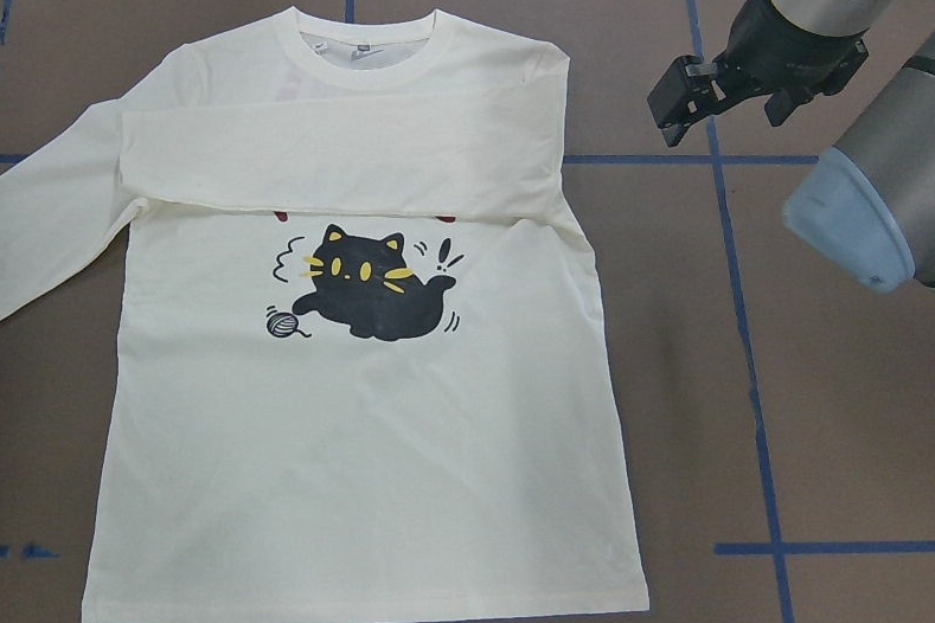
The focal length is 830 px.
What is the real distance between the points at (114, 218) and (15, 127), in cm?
16.7
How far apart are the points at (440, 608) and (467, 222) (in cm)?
37.6
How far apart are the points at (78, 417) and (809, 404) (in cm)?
71.2
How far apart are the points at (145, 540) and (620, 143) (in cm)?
63.4
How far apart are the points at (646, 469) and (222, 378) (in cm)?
41.7
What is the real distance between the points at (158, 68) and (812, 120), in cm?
73.5
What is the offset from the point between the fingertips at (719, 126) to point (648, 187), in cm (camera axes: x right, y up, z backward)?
0.7, -3.5, -19.8
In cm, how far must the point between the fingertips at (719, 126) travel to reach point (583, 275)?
21.6
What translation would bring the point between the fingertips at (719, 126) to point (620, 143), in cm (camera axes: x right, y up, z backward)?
-1.9, 1.5, -21.4
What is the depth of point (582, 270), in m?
0.854
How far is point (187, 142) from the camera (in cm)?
89.5
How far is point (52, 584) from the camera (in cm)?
74.2
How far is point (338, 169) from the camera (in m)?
0.889
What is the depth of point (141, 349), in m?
0.818
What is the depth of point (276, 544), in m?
0.757
